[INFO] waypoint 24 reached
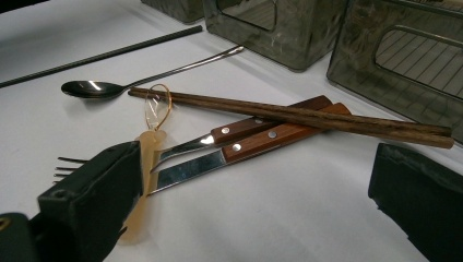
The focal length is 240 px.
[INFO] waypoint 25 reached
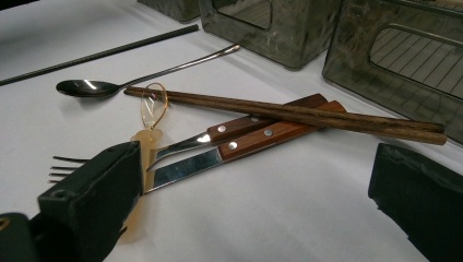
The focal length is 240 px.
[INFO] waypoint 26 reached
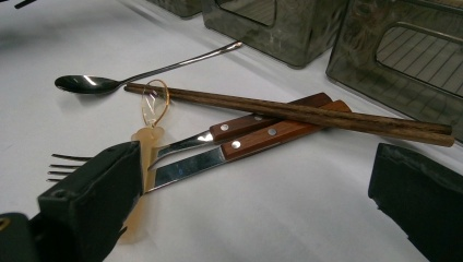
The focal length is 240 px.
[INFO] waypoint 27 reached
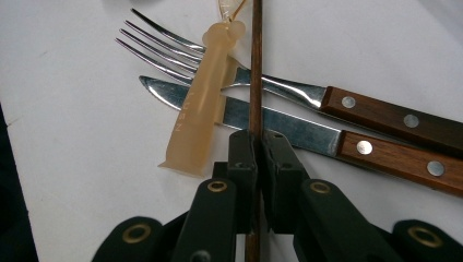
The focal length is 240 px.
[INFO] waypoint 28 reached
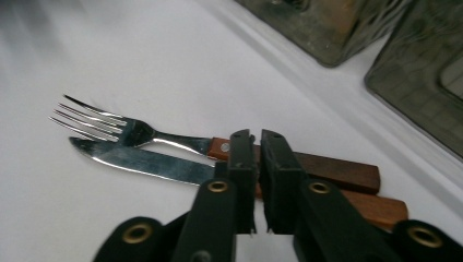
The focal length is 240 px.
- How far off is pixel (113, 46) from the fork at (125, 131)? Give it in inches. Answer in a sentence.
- My estimate is 3.9 inches.
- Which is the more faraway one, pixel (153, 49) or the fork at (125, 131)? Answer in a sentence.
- That would be pixel (153, 49).
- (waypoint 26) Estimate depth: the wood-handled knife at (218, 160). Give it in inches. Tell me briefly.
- Roughly 6.3 inches from the viewpoint.
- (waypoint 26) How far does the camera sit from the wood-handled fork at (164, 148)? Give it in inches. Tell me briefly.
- About 6.8 inches.
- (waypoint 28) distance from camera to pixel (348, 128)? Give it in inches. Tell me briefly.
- About 6.1 inches.
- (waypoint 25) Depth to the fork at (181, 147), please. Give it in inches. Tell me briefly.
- Roughly 6.9 inches from the viewpoint.
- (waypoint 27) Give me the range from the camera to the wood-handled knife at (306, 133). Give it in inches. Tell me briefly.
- About 4.2 inches from the camera.
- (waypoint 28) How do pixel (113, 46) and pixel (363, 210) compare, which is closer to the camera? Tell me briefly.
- Closer: pixel (363, 210)
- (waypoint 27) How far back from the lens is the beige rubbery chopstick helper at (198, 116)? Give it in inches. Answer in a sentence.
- The camera is 4.1 inches from the beige rubbery chopstick helper at (198, 116).
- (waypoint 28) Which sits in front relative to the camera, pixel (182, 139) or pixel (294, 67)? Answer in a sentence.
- That's pixel (182, 139).
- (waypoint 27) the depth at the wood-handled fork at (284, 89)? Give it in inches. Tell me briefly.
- Somewhere near 4.6 inches.
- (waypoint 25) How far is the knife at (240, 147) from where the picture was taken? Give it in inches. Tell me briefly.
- Looks like 6.3 inches.
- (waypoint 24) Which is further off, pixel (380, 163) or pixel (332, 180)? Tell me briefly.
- Probably pixel (332, 180).
